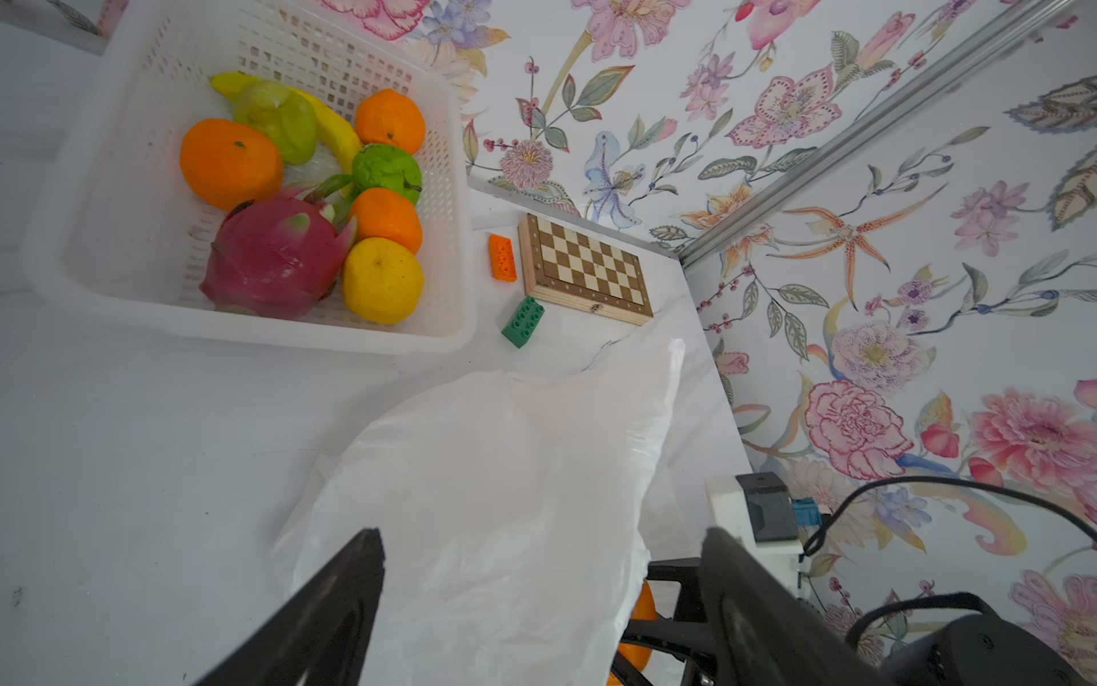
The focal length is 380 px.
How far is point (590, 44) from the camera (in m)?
0.488
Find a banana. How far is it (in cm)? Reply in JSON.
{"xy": [333, 124], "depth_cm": 42.8}
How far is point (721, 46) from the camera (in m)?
0.517
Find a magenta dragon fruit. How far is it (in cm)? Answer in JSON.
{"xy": [274, 254], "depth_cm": 29.3}
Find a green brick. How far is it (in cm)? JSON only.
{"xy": [521, 322], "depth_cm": 49.7}
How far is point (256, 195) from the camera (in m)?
0.348
